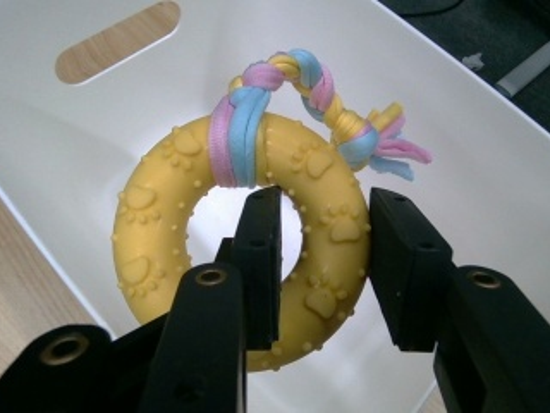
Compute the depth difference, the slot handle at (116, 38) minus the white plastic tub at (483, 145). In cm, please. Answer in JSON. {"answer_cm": 17.0}
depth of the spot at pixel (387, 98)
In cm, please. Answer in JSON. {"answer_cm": 21.8}
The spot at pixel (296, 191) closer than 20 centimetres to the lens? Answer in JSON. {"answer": true}
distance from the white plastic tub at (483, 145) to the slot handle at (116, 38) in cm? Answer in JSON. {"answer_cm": 33.3}
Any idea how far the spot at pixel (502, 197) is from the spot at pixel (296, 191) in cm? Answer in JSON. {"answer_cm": 15.3}
